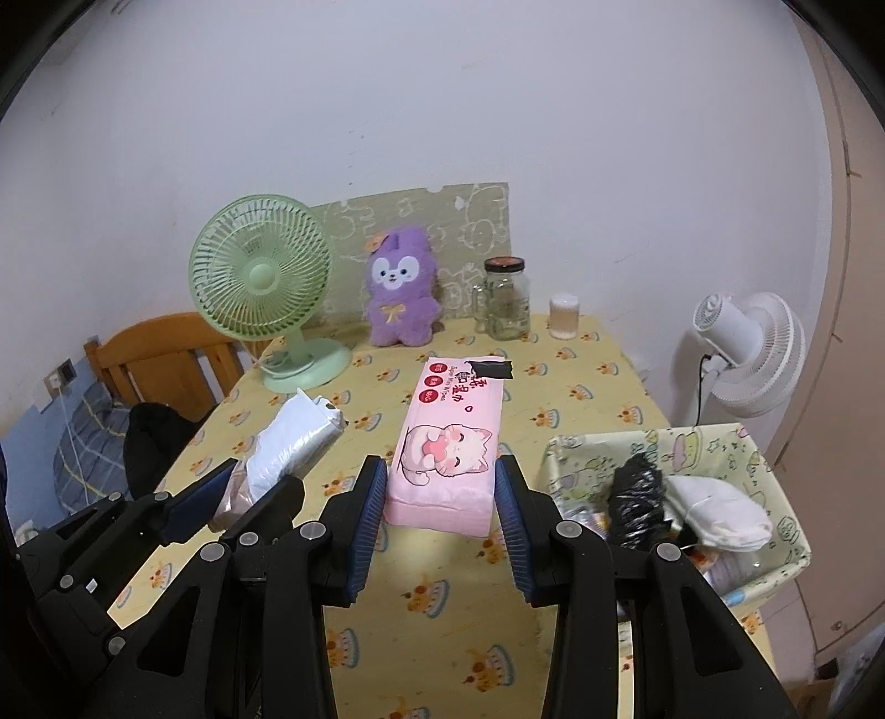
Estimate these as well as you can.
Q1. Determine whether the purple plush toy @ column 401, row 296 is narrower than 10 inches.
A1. Yes

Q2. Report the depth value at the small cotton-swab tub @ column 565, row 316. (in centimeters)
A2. Approx. 56.9 centimeters

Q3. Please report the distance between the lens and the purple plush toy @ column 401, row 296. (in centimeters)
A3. Approx. 58.6 centimeters

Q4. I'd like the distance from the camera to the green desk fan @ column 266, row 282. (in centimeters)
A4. Approx. 40.0 centimeters

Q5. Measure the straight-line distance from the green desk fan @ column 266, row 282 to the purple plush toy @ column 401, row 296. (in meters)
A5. Approx. 0.249 meters

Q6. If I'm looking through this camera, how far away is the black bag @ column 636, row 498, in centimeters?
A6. Approx. 19.4 centimeters

